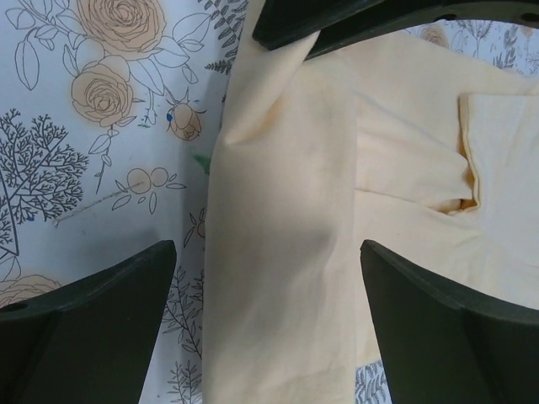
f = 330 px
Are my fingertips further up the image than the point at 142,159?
No

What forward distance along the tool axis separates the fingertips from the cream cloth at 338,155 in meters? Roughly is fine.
Approximately 0.05 meters

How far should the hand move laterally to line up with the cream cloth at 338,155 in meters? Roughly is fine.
Right by 0.04 meters

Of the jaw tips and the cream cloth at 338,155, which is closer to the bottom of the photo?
The jaw tips

